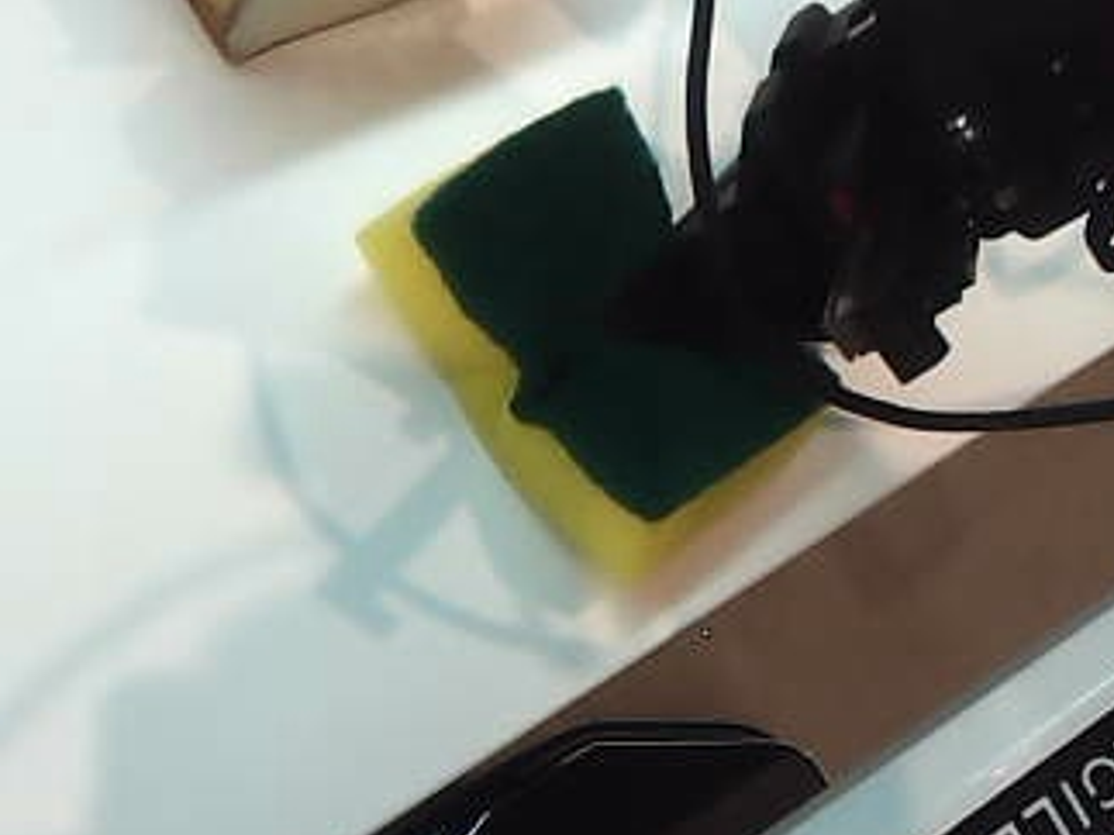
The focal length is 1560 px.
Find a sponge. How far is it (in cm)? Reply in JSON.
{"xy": [632, 439], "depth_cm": 34.7}
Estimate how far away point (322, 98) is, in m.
0.368
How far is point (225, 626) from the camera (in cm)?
33.4
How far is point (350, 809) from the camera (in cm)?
33.6
